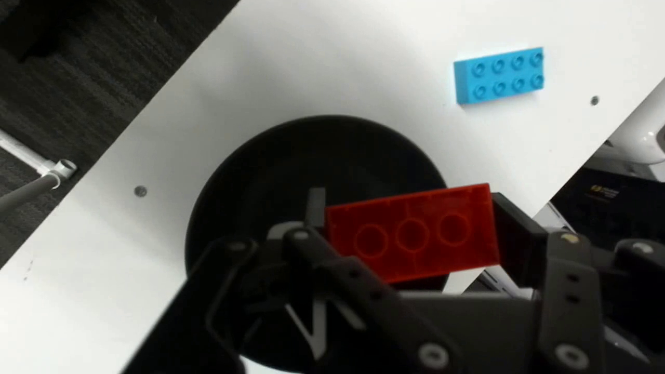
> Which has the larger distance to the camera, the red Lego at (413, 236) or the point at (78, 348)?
point at (78, 348)
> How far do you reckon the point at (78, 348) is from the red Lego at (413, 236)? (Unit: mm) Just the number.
283
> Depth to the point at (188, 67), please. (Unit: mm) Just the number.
254
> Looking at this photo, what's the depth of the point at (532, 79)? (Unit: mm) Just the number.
288
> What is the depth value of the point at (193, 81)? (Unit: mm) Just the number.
257
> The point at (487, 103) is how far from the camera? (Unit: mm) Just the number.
307
